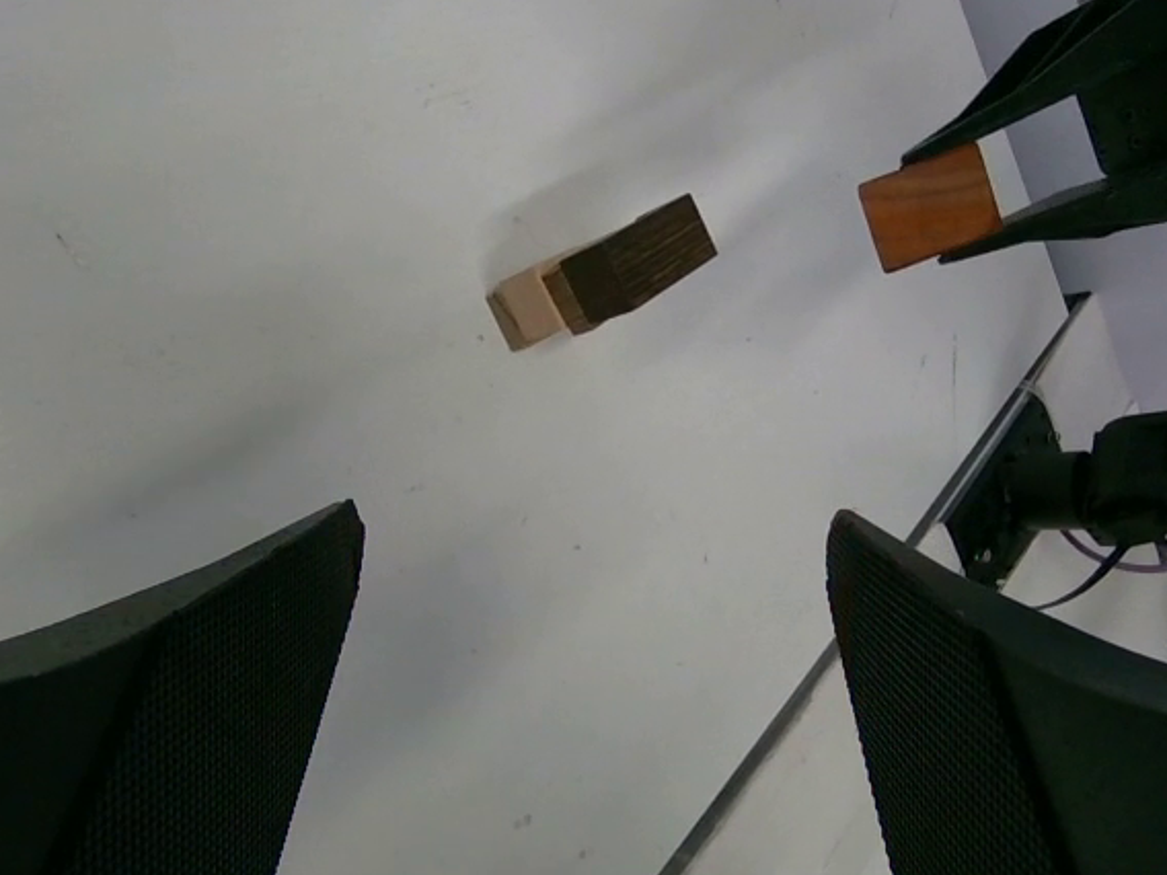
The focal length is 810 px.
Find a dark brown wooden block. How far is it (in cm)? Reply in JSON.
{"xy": [927, 206], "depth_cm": 25.2}
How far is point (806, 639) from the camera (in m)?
0.500
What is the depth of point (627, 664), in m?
0.411
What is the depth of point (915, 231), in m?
0.253
